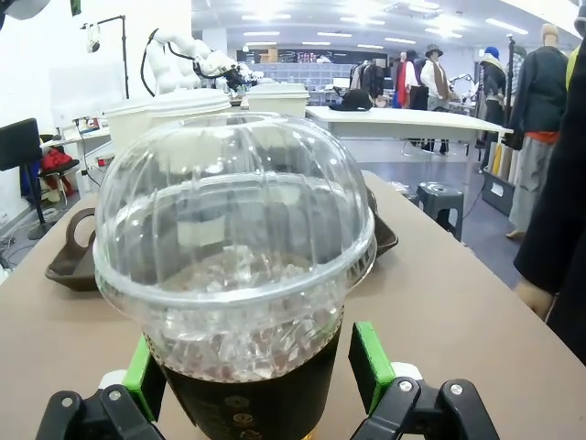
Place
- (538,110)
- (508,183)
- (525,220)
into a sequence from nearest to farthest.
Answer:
(538,110)
(525,220)
(508,183)

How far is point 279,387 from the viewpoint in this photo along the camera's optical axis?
0.287ft

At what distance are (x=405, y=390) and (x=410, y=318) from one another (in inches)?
7.86

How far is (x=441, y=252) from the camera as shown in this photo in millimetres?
368

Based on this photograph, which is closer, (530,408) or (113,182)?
(113,182)

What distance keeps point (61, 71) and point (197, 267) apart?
2.210 meters

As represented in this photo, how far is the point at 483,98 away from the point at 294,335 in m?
4.589

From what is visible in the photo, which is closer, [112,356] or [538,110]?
[112,356]

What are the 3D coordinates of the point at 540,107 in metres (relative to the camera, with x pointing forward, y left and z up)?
(1.780, -1.761, 0.865)

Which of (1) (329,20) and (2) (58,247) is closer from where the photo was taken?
(2) (58,247)

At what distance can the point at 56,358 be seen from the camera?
0.706ft

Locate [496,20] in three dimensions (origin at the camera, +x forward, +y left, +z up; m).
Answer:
(4.212, -3.579, 3.671)

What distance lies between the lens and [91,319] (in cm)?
26.6

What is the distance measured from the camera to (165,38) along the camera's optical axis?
173.7 cm

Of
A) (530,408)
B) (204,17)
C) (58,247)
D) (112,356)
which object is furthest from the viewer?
(204,17)

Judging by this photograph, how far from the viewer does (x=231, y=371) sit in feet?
0.261

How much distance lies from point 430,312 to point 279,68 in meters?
5.688

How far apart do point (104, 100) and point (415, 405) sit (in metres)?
2.363

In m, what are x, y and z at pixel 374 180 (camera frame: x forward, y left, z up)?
(0.614, -0.155, 0.093)

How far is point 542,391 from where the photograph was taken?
17.6 centimetres

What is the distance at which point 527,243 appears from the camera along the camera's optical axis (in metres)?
0.411

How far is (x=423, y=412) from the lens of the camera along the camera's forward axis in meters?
0.081

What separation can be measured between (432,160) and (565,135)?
4.205m
